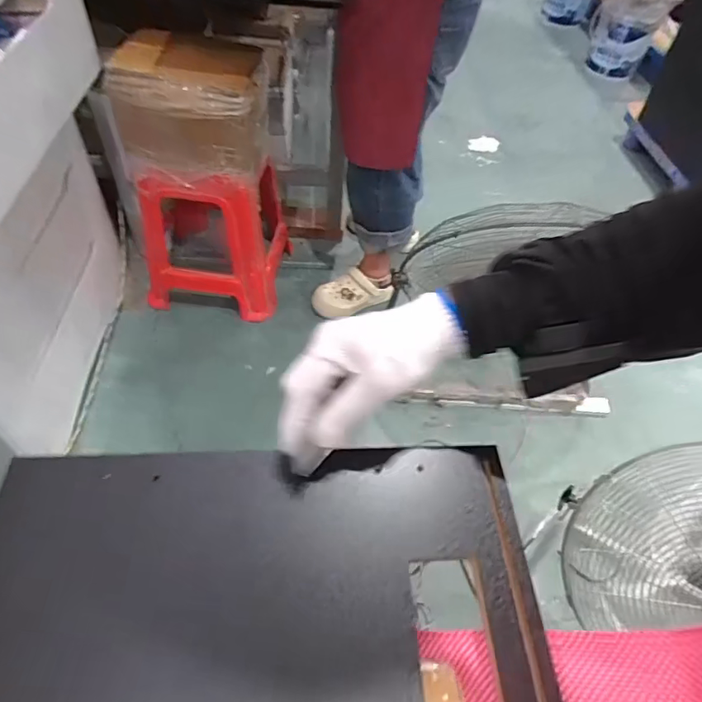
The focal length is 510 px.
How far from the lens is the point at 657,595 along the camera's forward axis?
0.878 m

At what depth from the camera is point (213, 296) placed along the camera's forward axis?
1467mm

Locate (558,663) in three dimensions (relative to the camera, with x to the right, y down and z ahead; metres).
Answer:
(0.130, 0.195, 0.318)

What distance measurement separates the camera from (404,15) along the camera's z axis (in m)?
0.977

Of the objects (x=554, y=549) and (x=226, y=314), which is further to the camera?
(x=226, y=314)

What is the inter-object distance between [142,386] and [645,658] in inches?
45.60

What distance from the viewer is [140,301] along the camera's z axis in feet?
4.658

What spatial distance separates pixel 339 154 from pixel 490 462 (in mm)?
1383

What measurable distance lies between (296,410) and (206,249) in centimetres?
133.2

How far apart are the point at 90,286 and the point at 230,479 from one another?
1.028 metres

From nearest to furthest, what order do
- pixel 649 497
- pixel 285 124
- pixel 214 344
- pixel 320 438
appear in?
pixel 320 438, pixel 649 497, pixel 214 344, pixel 285 124

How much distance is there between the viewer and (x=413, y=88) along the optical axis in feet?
4.250

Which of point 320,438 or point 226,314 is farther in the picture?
point 226,314

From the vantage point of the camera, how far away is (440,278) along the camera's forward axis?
3.934ft

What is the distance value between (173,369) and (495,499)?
3.529 ft

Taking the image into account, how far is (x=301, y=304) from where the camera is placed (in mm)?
1531

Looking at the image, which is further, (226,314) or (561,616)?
(226,314)

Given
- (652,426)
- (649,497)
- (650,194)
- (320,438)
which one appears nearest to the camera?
(320,438)

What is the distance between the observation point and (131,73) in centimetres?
96.6

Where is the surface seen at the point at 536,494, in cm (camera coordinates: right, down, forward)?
(43.1, 33.3, 118.3)

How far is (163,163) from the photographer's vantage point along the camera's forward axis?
1105 mm

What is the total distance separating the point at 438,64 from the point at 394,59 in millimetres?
164

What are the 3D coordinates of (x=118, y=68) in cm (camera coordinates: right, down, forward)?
(-44.4, -53.8, 97.2)
